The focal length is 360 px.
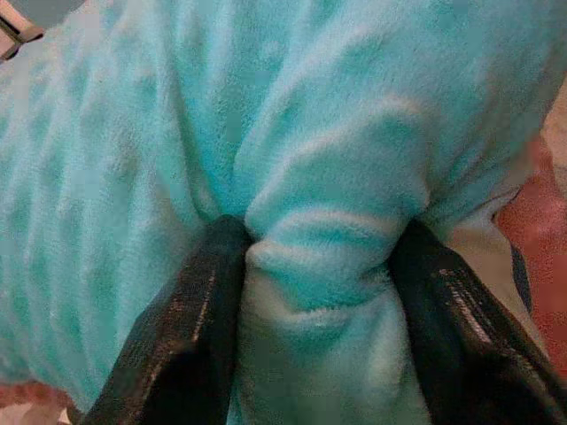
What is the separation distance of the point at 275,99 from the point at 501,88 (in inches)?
2.02

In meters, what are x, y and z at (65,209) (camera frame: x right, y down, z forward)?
(-0.062, 0.001, 0.101)

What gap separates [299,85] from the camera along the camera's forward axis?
0.08 m

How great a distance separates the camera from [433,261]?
7.4cm

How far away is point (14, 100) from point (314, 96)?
115mm

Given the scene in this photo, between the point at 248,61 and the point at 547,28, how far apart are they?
68mm

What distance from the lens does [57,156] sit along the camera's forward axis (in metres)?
0.11

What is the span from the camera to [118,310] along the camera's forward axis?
0.305 feet

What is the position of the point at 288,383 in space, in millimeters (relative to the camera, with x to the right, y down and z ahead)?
(1, 38, 77)

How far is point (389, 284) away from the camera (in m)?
0.08

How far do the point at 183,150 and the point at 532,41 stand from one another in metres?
0.09

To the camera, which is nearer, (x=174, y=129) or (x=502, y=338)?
(x=502, y=338)

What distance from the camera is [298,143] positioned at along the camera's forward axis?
7.8 centimetres

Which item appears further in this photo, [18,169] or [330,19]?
[18,169]

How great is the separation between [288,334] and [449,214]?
0.185 feet

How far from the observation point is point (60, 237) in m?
0.10

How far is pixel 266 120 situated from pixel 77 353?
8.7 cm

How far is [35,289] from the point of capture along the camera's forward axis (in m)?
0.11

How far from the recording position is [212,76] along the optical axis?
9.4 centimetres

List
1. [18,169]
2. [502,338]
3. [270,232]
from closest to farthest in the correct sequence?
[502,338]
[270,232]
[18,169]

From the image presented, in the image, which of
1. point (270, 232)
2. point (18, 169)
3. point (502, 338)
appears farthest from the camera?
point (18, 169)

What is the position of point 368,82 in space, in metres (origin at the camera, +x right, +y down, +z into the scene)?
(0.018, -0.025, 0.074)
